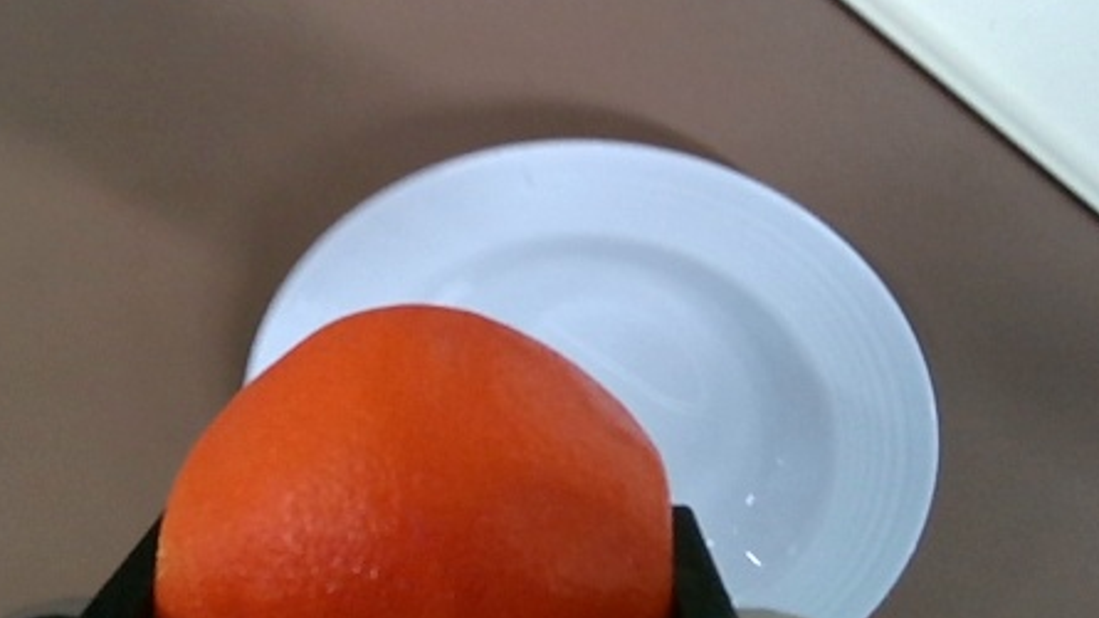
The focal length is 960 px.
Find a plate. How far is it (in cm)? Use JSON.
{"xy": [756, 344], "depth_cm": 29.8}
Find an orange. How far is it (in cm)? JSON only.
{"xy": [416, 567], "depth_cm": 11.7}
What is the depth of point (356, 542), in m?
0.118
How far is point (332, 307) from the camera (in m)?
0.295
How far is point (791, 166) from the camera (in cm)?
29.4
